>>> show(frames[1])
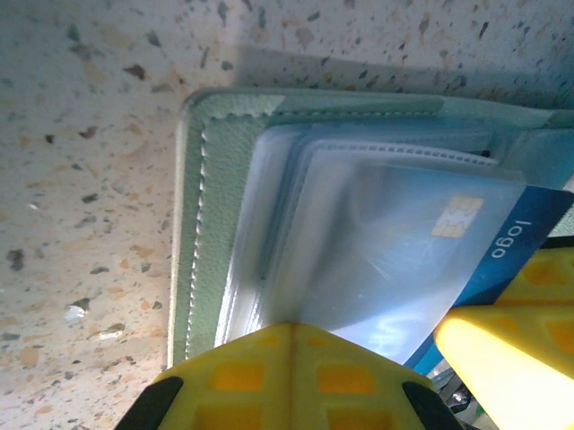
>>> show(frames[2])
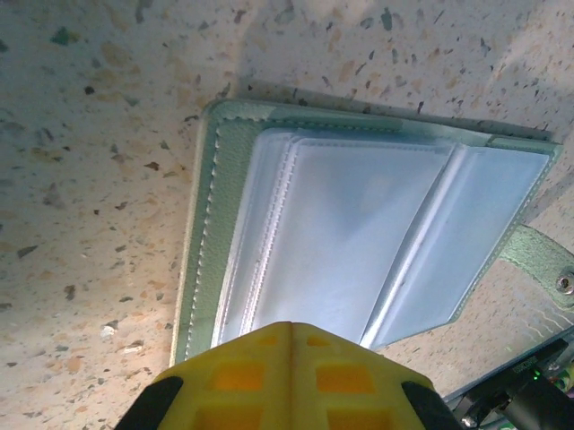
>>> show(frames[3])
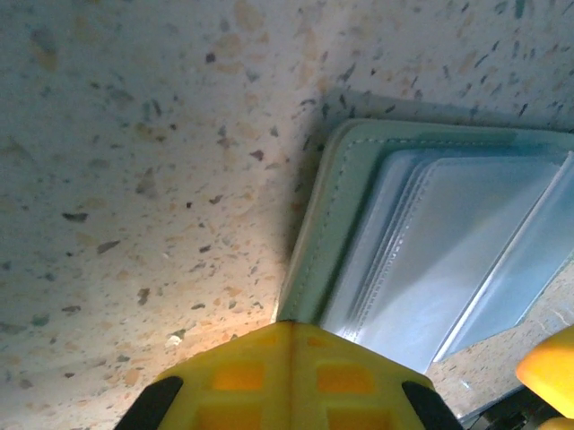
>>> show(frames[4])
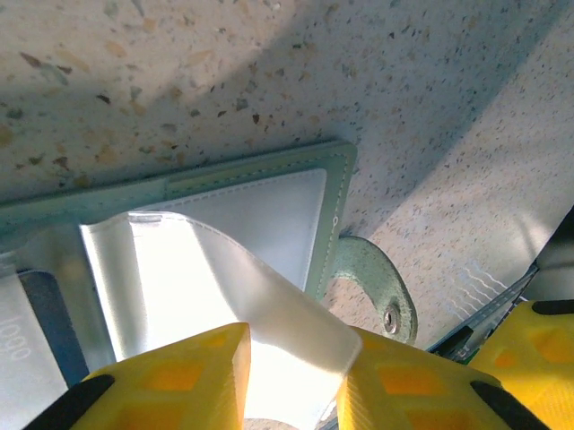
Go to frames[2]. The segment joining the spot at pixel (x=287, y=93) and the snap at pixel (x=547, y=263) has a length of 0.166 m.
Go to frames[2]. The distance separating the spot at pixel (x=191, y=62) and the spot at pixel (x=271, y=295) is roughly 0.067 m.
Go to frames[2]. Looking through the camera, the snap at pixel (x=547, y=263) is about 0.171 m away.
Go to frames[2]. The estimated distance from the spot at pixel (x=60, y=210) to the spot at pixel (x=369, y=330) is 0.121 m.
